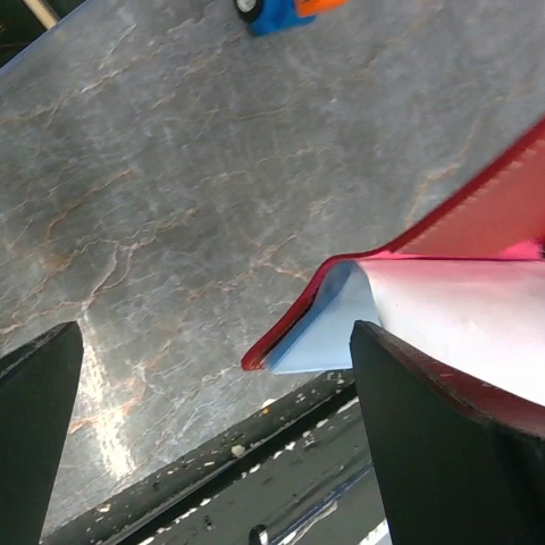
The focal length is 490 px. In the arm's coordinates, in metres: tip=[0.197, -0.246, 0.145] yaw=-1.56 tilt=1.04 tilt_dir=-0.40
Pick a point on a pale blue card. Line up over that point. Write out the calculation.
Pale blue card: at (318, 335)
Spot straight below the gripper: (74, 316)
Error right in the image: about 0.039 m
Error up in the image: about -0.001 m
Image right, in the arm's axes = (cos(yaw), sin(yaw)) = (cos(-1.56), sin(-1.56)) = (0.011, -1.000)
Image up, in the arm's axes = (-sin(yaw), cos(yaw)) = (1.000, 0.011)
Move = error right * image right + error up * image up = 0.039 * (0.011, -1.000) + (-0.001) * (1.000, 0.011) = (-0.001, -0.039) m
Goal = tip + move = (0.197, -0.246) + (-0.001, -0.039) = (0.196, -0.285) m
Distance to move = sqrt((-0.001)^2 + (-0.039)^2) = 0.039 m
Lined up before the move (within 0.02 m)? 0.039 >= 0.02, so no
